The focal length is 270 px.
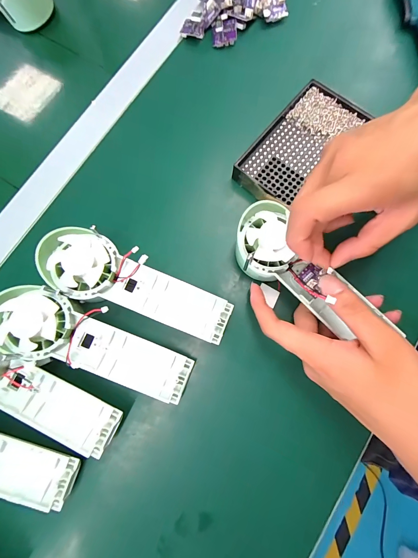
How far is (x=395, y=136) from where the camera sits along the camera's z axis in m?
0.167

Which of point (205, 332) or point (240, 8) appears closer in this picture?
point (205, 332)

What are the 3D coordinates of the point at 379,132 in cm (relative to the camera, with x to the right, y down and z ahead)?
(11.1, -9.6, 17.5)

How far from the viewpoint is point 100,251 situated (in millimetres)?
246

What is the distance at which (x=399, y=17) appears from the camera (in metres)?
0.320

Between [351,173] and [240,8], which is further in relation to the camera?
[240,8]

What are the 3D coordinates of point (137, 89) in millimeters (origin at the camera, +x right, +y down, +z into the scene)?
(-85, -225, 317)

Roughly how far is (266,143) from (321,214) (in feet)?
0.523

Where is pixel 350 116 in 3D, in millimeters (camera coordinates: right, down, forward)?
(150, -173, 284)

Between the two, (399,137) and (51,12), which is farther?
(51,12)

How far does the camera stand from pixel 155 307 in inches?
9.89

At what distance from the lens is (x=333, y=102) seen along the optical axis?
287 millimetres

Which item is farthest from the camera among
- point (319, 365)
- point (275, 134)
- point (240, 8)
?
point (240, 8)

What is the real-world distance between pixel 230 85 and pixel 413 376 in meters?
0.369

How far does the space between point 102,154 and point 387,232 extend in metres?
0.299

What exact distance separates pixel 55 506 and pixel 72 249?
21.7 centimetres

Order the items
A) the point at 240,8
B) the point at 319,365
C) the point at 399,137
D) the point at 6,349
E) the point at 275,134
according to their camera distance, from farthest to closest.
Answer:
the point at 240,8 → the point at 275,134 → the point at 6,349 → the point at 319,365 → the point at 399,137

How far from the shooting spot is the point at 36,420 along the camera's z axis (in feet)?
0.753

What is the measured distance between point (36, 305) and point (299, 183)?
27.6cm

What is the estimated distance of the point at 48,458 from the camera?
229mm

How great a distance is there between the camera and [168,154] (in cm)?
34.0

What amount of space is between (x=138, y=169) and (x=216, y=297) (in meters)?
0.190

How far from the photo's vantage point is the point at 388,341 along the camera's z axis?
0.190m
